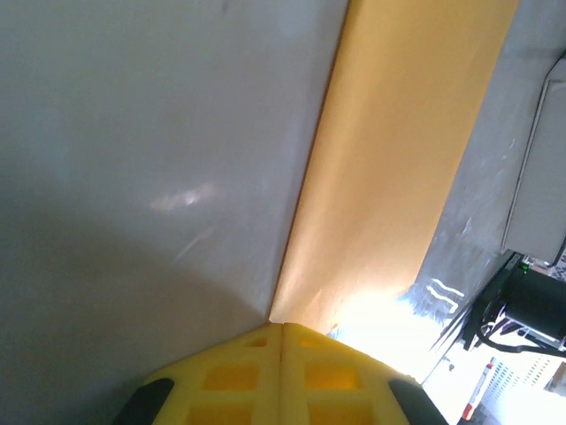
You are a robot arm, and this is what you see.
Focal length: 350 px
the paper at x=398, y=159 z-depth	106 millimeters
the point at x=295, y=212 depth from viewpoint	81 millimeters
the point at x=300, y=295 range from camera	94 millimeters
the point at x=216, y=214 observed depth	65 millimeters
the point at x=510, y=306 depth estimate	377 millimeters
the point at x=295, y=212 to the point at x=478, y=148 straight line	124 millimeters
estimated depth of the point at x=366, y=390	61 millimeters
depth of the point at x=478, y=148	161 millimeters
